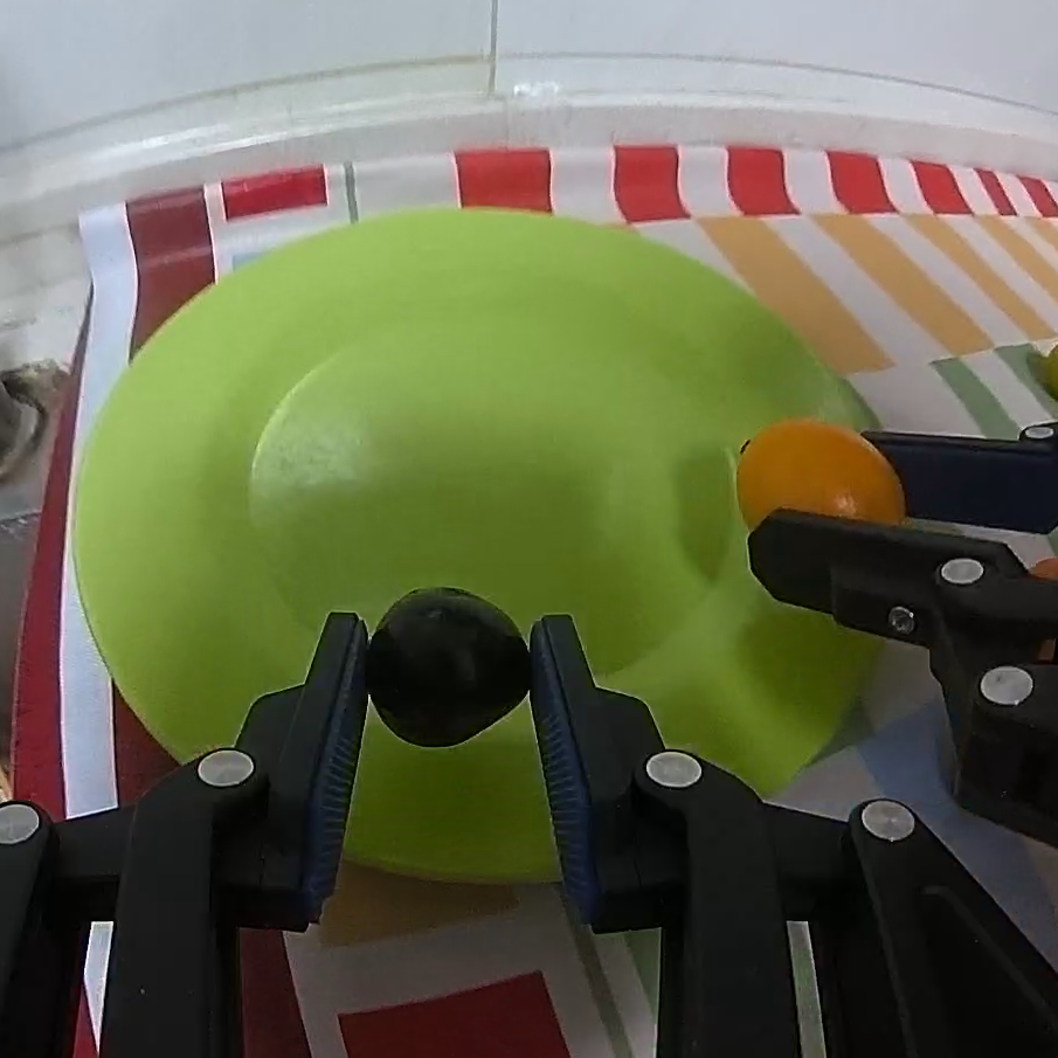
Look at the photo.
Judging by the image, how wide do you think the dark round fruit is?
1.1 in.
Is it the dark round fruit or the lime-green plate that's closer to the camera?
The dark round fruit.
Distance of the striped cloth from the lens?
4.1 in.
